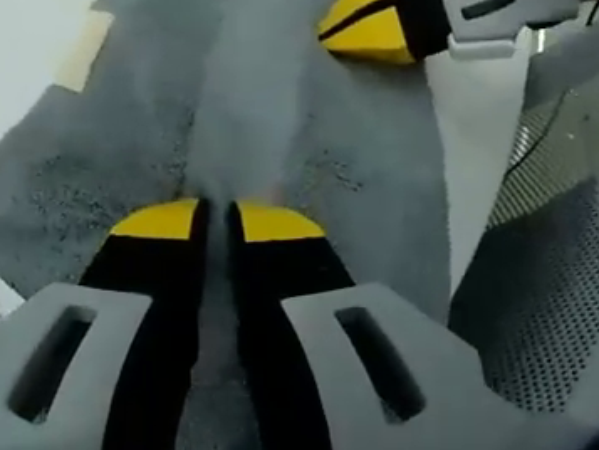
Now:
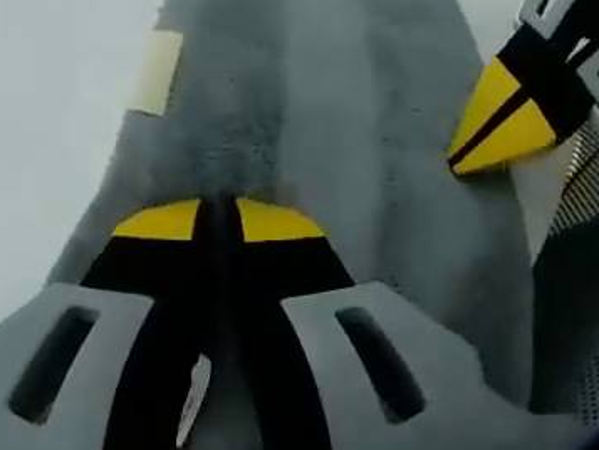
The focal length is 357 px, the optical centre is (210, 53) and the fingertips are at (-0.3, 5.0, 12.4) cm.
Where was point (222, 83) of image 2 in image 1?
[146, 67]
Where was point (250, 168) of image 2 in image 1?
[156, 153]
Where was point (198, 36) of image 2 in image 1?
[133, 20]
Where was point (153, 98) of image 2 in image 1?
[75, 74]
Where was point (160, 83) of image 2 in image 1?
[84, 60]
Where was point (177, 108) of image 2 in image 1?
[95, 87]
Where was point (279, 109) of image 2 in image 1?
[197, 97]
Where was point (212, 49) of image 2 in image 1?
[143, 34]
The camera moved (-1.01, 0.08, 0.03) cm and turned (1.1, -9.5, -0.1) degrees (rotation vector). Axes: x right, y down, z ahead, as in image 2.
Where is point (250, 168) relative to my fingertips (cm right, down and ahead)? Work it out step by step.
Match in image 1: (156, 153)
Lens distortion: too large to triangulate
Depth ≈ 12.7 cm
Right of the camera ≈ 1.5 cm
Down from the camera ≈ 4.3 cm
From the fingertips = (right, down, depth) - fingertips = (1.5, 4.3, 12.7) - (-0.3, 5.0, 12.4) = (1.8, -0.7, 0.3) cm
Between the fingers? yes
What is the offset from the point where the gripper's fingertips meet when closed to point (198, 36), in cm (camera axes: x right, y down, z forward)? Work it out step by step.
Match in image 1: (133, 20)
Lens distortion: too large to triangulate
Depth ≈ 16.8 cm
Right of the camera = (x - centre x) × depth / focal length = (198 - 210) × 16.8 / 357 = -0.6 cm
Down from the camera = (y - centre y) × depth / focal length = (36 - 53) × 16.8 / 357 = -0.8 cm
From the fingertips = (right, down, depth) - fingertips = (-0.6, -0.8, 16.8) - (-0.3, 5.0, 12.4) = (-0.3, -5.8, 4.4) cm
Between the fingers? no
